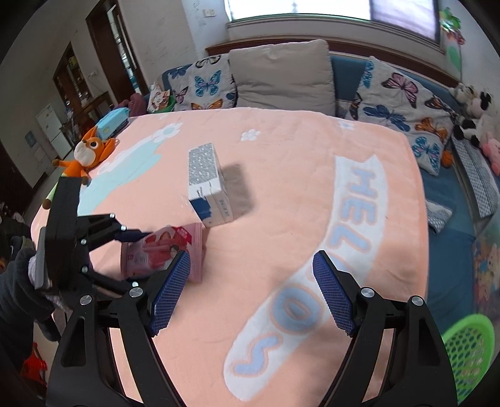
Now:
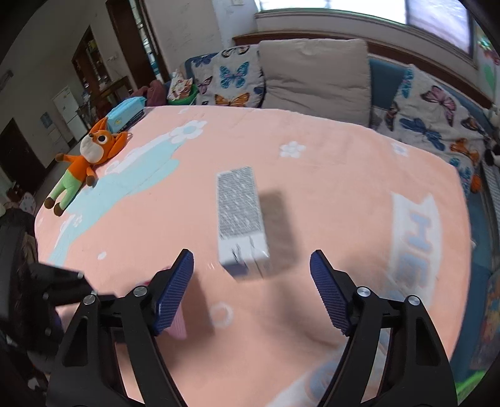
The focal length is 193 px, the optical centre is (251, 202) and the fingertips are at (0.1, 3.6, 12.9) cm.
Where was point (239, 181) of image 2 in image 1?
[203, 152]
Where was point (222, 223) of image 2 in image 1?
[190, 176]
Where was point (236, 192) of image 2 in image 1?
[201, 158]
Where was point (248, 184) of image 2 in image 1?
[209, 152]
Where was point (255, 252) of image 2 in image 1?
[212, 189]
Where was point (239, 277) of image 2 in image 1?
[206, 220]
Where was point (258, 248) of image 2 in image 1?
[214, 187]
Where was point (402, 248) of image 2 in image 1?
[344, 194]
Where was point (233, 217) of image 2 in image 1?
[199, 172]
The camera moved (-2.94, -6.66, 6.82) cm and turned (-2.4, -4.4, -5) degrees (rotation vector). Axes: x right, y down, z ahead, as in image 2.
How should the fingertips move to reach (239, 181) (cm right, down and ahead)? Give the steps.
Match in image 1: (203, 152)
Lens distortion: too large to triangulate
Depth: about 19.9 cm
Right of the camera = (x - centre x) * depth / focal length = (239 - 251) * 19.9 / 193 = -1.2 cm
Down from the camera = (y - centre y) * depth / focal length = (181 - 202) * 19.9 / 193 = -2.2 cm
From the fingertips = (right, down, depth) - fingertips = (-1.2, -2.2, 19.9) - (0.1, 3.6, 12.9) = (-1.3, -5.8, 7.0) cm
Is that point where the fingertips would close? no
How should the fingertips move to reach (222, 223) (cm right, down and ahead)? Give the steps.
Match in image 1: (190, 176)
Lens distortion: small
With the camera's turn undone = (190, 176) rotated by (2.4, 4.4, 5) degrees = (208, 164)
Parallax in y = 164 - 223 = -59 px
Pixels from centre = 164 - 202 = -38 px
Depth = (focal length * move down - pixels from centre * move ahead) / parallax = (193 * (-6.66) - (-38) * 6.82) / (-59) = (-1285.38 - (-259.16)) / (-59) = -1026.22 / (-59) = 17.4 cm
Right of the camera = (x - centre x) * depth / focal length = (222 - 251) * 17.4 / 193 = -2.6 cm
Down from the camera = (y - centre y) * depth / focal length = (223 - 202) * 17.4 / 193 = 1.9 cm
From the fingertips = (right, down, depth) - fingertips = (-2.6, 1.9, 17.4) - (0.1, 3.6, 12.9) = (-2.7, -1.7, 4.5) cm
Is that point where the fingertips would close? no
